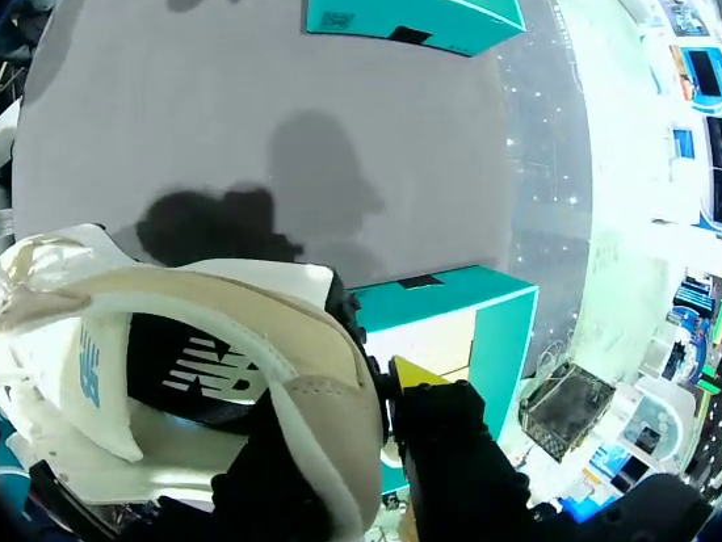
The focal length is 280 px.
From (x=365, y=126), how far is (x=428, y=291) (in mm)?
252

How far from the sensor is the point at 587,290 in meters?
1.915

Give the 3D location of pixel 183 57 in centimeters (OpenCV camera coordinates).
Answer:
(-26.2, -30.3, 24.8)

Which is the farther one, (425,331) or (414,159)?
(425,331)

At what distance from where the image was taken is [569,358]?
2.113m

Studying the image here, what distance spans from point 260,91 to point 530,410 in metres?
2.758

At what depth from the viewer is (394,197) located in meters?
0.402

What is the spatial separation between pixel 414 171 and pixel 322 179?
141 millimetres

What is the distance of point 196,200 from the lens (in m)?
0.321

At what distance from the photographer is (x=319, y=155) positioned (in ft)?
1.163

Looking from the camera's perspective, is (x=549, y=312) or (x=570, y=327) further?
(x=570, y=327)

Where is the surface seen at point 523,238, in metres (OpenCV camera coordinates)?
(0.987, -0.191, 1.487)

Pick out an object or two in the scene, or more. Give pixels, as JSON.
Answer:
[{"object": "sneaker", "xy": [167, 364]}]

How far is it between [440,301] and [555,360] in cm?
250.4

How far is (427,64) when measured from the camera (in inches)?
13.96

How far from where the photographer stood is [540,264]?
5.275ft

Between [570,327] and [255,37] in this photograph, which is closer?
[255,37]

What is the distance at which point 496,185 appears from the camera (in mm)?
451
